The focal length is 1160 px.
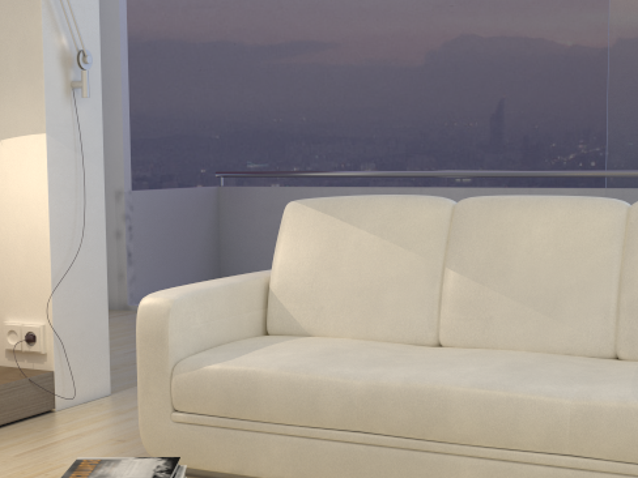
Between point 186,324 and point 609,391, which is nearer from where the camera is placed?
point 609,391

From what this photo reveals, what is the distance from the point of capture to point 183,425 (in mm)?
3570

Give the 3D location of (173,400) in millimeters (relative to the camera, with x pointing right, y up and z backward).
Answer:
(-452, -501, -3578)

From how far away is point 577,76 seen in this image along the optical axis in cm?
1173

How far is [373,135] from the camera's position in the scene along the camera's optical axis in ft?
37.1

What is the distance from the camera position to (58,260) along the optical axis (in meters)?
4.53

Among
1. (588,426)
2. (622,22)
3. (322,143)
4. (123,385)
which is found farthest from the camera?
(322,143)

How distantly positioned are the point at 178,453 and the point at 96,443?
1.85 ft

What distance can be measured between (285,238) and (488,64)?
25.7 feet

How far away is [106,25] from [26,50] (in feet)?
10.0

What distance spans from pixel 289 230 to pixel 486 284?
772 mm

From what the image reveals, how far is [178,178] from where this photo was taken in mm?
10929

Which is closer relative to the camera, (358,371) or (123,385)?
(358,371)

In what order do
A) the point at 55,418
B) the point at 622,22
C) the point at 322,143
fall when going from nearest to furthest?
the point at 55,418 < the point at 622,22 < the point at 322,143

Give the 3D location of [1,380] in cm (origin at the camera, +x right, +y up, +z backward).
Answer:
(-119, -53, -434)

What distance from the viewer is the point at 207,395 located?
138 inches

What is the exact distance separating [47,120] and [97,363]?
1.02 metres

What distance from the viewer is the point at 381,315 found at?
3.83 meters

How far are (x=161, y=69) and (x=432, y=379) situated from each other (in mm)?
8065

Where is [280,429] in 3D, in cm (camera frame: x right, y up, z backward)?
(-11, -56, -341)

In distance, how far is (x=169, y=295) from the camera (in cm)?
363

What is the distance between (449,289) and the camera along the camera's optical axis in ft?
12.3

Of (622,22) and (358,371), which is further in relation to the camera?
(622,22)
